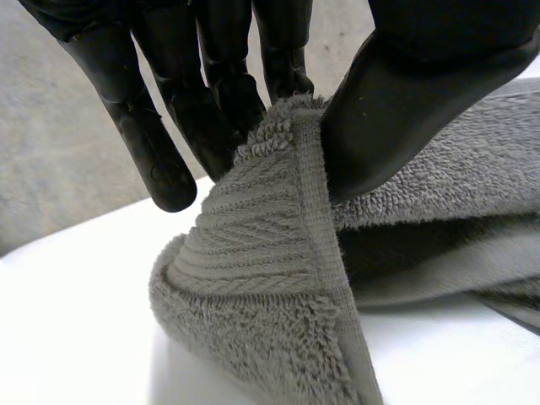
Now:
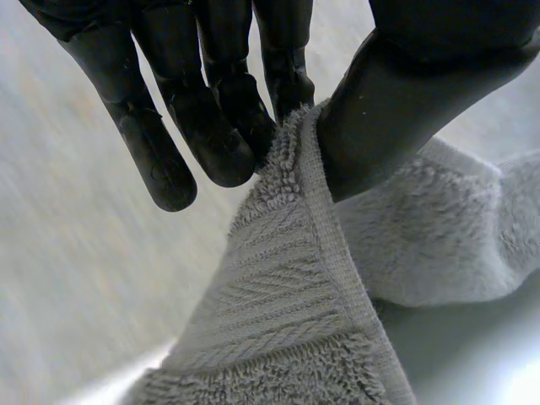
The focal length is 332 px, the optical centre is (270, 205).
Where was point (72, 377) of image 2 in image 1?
[94, 201]
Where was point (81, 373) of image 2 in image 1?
[101, 199]
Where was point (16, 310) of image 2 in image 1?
[43, 140]
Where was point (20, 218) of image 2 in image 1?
[34, 57]
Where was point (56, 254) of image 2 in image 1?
[71, 95]
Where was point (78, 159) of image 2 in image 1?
out of view
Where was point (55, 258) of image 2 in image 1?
[70, 98]
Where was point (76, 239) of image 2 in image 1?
[86, 82]
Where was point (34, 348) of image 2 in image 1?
[61, 173]
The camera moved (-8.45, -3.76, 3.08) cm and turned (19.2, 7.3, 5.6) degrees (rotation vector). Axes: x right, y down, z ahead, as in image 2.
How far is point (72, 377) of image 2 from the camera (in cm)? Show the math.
In image 1: (94, 201)
Lens distortion: small
Corrected for the turn = (94, 201) rotated by (-19.2, -7.3, -5.6) degrees = (27, 344)
Disparity in x = 27 - 72 = -45 px
Pixels from centre = 27 - 270 = -243 px
Depth = (focal length * move right - pixels from centre * move ahead) / disparity = (332 * (-8.45) - (-243) * 3.08) / (-45) = (-2805.4 - (-748.44)) / (-45) = -2056.96 / (-45) = 45.7 cm
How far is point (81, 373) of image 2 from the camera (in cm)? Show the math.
In image 1: (101, 199)
Lens distortion: small
Corrected for the turn = (101, 199) rotated by (-19.2, -7.3, -5.6) degrees = (36, 340)
Disparity in x = 36 - 81 = -45 px
Pixels from centre = 36 - 270 = -234 px
Depth = (focal length * move right - pixels from centre * move ahead) / disparity = (332 * (-8.45) - (-234) * 3.08) / (-45) = (-2805.4 - (-720.72)) / (-45) = -2084.68 / (-45) = 46.3 cm
